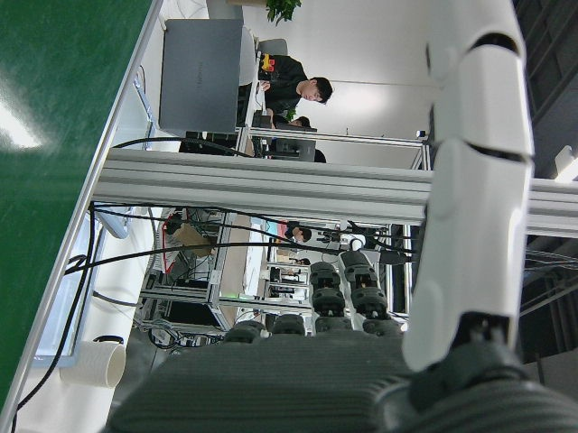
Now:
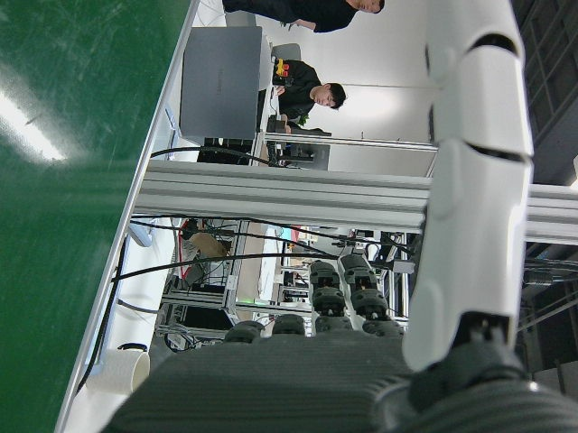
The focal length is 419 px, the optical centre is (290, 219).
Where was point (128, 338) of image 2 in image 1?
[105, 331]
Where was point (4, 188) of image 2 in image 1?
out of view
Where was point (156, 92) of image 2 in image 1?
[117, 79]
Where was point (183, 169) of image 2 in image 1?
[151, 158]
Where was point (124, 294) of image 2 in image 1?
[100, 286]
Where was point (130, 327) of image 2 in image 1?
[107, 320]
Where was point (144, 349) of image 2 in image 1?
[120, 341]
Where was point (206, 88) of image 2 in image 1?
[186, 81]
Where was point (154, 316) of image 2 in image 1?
[133, 309]
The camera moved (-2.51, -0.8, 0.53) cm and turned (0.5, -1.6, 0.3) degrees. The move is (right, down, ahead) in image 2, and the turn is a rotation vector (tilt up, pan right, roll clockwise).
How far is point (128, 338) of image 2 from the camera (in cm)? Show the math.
In image 1: (105, 331)
Lens distortion: small
Corrected for the turn = (105, 331) rotated by (-0.5, 1.6, -0.3) degrees = (119, 335)
Parallax in x = 119 - 128 = -9 px, too small to triangulate
Estimated depth: about 97.7 cm
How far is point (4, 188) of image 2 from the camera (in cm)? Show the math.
In image 1: out of view, so can't triangulate
Estimated depth: about 19.7 cm
